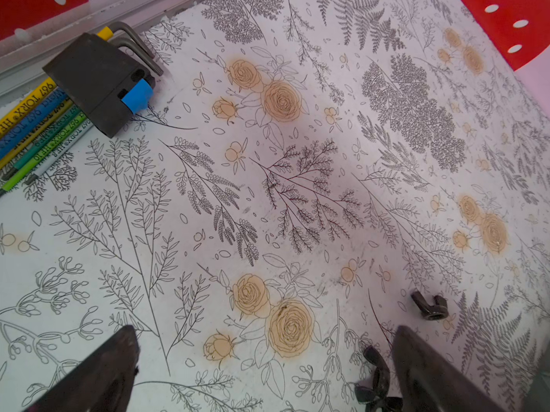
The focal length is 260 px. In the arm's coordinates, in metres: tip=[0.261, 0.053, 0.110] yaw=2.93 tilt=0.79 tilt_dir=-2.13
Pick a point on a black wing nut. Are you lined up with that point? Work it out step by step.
Black wing nut: pixel (376, 385)
Going straight down, the gripper lands at: (217, 303)
Gap right in the picture ≈ 0.128 m
Gap up in the picture ≈ -0.062 m
Picture right, in the arm's axes = (cos(yaw), sin(yaw)) = (cos(2.93), sin(2.93)) = (-0.978, 0.210)
Picture up, in the arm's axes = (-sin(yaw), cos(yaw)) = (-0.210, -0.978)
Move = gap right · picture right + gap up · picture up = 0.128 · (-0.978, 0.210) + (-0.062) · (-0.210, -0.978) = (-0.112, 0.088) m
New position = tip + move = (0.261, 0.053) + (-0.112, 0.088) = (0.149, 0.141) m
Distance to move = √((-0.112)² + 0.088²) = 0.142 m
Lined up (within 0.02 m)? 0.142 ≥ 0.02, so no
